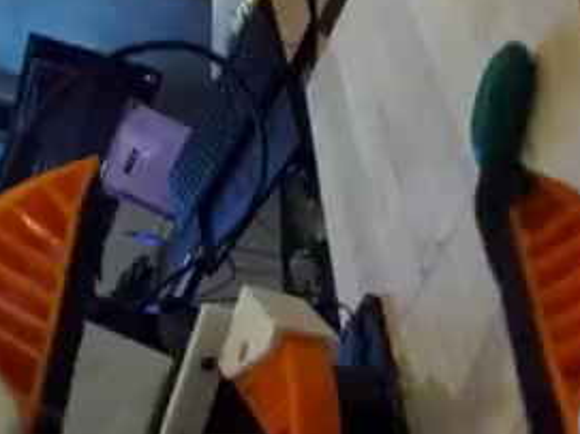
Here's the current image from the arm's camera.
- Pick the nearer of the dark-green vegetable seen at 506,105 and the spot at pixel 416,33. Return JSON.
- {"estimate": "dark-green vegetable seen at 506,105"}
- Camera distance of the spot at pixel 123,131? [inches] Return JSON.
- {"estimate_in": 77.5}
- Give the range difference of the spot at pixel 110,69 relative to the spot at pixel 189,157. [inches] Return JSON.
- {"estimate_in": 25.5}
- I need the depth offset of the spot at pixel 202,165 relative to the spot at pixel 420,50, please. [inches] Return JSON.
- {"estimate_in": 25.7}
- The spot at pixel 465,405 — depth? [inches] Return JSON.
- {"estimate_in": 19.8}
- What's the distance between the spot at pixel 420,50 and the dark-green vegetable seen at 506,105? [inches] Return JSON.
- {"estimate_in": 8.7}
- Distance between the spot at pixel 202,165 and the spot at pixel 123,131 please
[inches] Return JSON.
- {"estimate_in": 26.7}
